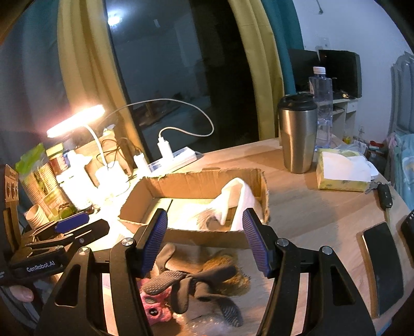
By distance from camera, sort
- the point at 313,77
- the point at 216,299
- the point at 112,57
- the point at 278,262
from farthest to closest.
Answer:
the point at 112,57 → the point at 313,77 → the point at 216,299 → the point at 278,262

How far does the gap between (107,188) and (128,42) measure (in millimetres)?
700

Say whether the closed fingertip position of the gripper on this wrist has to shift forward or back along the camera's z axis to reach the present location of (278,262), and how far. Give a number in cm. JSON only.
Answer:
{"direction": "back", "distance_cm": 6.6}

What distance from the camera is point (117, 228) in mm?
318

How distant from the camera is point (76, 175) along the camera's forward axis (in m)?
0.37

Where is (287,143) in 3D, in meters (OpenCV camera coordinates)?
(0.175, -0.055, 0.304)

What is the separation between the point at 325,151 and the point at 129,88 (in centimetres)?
79.4

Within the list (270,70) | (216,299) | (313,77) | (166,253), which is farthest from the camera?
(270,70)

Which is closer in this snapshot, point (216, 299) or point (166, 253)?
point (216, 299)

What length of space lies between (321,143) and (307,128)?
164 millimetres

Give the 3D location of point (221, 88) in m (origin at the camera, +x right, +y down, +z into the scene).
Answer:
(0.093, -0.450, 0.810)

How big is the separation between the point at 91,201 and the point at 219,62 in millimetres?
894

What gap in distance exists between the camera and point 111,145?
451mm

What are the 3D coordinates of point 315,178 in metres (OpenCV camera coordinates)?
(0.246, 0.020, 0.293)

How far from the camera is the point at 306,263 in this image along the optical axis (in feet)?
0.19

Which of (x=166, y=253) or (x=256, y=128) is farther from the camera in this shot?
(x=256, y=128)

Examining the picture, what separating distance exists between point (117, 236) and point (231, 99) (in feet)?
2.79

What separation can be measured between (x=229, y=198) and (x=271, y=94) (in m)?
0.74

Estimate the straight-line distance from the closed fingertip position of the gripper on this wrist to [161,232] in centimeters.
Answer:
4.3

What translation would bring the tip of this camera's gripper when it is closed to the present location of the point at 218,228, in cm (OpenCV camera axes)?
(2.2, 6.7, 13.3)

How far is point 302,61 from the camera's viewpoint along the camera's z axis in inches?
36.45

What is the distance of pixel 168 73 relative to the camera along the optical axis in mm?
693

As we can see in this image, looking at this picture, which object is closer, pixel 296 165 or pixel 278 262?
pixel 278 262

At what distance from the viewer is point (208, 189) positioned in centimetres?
31.7

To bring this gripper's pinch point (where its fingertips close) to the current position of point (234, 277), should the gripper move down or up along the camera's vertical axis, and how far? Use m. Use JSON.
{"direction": "down", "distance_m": 0.099}

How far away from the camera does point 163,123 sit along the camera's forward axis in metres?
0.76

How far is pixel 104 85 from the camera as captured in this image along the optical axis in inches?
18.08
